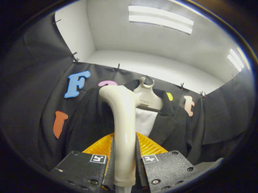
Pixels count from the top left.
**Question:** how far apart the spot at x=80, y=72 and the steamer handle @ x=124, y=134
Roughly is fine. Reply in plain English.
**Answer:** Around 0.99 m.

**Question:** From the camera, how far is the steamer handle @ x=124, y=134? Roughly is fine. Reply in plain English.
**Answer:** 0.11 m, roughly.

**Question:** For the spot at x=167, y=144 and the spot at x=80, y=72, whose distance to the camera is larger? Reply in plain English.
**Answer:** The spot at x=80, y=72 is further.

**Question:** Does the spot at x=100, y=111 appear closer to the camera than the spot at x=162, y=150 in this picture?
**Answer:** no

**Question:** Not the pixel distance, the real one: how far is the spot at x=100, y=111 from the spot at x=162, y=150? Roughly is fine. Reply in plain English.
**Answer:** The distance is about 0.18 m.

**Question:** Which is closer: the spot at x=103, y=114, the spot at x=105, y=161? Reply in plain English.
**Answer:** That would be the spot at x=105, y=161.

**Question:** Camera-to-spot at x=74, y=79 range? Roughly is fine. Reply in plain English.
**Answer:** About 0.77 m from the camera.

